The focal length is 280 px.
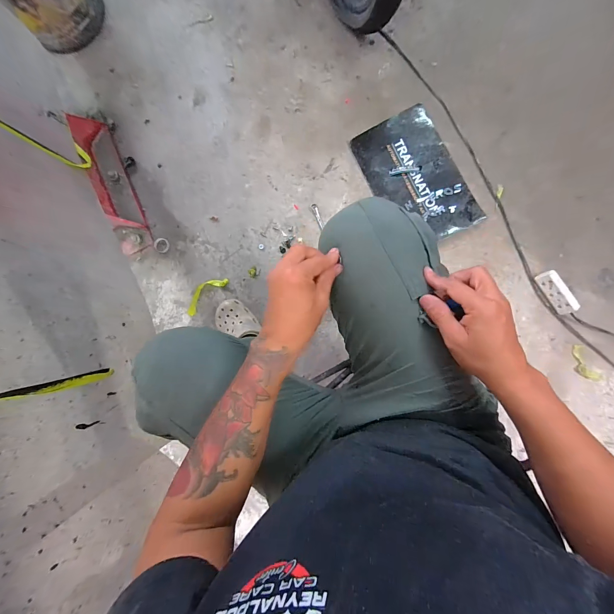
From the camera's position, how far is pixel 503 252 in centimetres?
73.5

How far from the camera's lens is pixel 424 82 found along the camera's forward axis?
782 mm

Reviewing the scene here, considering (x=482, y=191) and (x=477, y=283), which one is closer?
(x=477, y=283)

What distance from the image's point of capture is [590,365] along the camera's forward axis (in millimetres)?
707

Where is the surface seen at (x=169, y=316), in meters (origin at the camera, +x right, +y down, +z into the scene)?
(-0.415, 0.027, 0.845)

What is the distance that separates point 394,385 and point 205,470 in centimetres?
25.1

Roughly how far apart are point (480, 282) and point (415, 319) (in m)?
0.08

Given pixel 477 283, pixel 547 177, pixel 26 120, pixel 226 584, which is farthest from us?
pixel 547 177

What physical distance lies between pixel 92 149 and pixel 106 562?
101.7 cm

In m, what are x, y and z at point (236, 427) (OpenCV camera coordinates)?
(-0.075, 0.127, 0.294)

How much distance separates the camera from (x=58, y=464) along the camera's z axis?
0.41 metres

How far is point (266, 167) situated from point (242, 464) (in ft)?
2.67

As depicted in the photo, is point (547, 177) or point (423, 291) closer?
point (423, 291)

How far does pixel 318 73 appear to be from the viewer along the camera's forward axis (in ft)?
2.74

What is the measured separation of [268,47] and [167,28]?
0.35 m

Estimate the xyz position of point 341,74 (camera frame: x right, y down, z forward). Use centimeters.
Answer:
(10.3, -68.8, 82.7)

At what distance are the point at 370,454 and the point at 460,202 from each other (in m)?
0.72

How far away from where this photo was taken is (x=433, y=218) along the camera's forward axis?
2.493ft

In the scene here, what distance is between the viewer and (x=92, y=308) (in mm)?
524

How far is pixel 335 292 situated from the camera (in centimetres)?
37.5

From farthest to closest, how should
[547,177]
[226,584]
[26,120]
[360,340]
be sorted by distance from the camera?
[547,177] > [26,120] > [360,340] > [226,584]

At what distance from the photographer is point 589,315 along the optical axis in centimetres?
71.6

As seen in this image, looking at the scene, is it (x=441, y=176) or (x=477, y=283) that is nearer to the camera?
(x=477, y=283)
